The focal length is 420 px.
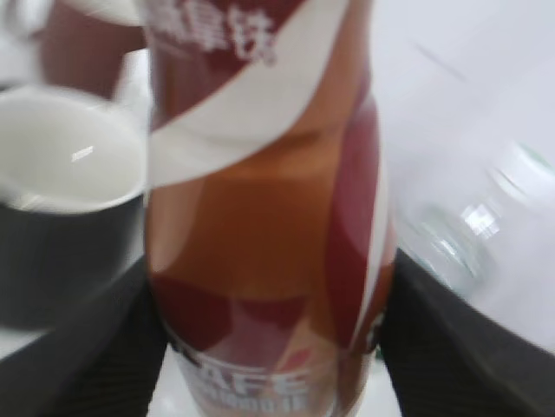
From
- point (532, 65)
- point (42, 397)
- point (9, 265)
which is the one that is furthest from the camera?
point (532, 65)

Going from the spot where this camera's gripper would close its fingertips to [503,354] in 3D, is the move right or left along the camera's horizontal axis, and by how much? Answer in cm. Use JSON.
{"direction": "right", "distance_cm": 3.7}

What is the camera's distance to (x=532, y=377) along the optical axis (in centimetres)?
6.2

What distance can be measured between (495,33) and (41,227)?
0.345 metres

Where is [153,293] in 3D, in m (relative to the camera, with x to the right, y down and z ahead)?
(-0.029, 0.023, 0.100)

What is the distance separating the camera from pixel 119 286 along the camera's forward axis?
9.7 centimetres

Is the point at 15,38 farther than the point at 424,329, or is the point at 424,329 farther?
the point at 15,38

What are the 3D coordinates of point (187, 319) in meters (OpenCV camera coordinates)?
(-0.017, 0.024, 0.080)

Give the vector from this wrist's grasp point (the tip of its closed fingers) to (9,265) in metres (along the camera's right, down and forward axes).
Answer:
(-0.118, 0.007, 0.069)

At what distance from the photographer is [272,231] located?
66 millimetres

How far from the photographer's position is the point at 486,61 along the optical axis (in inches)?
13.35

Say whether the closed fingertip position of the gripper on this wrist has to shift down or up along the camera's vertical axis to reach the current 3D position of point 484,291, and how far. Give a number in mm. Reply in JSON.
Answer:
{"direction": "down", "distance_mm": 44}

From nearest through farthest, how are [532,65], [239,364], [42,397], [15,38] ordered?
[42,397], [239,364], [15,38], [532,65]

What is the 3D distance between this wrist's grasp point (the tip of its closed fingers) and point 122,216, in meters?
0.116

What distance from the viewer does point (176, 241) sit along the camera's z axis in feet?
0.234

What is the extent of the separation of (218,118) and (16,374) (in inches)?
2.01

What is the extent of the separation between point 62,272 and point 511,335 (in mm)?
192

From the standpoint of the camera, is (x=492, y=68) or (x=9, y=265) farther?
(x=492, y=68)

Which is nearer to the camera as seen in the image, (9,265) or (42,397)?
(42,397)

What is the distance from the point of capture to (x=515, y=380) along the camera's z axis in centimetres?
6.1

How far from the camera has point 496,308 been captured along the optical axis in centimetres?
29.7

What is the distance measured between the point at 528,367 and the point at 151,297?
0.252 feet

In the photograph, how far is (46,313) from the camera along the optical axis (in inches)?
7.51

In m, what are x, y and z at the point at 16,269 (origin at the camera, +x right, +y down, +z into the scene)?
(-0.117, 0.034, 0.191)

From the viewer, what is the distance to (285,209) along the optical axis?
0.065 meters

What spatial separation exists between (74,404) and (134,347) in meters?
0.027

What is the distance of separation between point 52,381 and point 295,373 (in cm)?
4.2
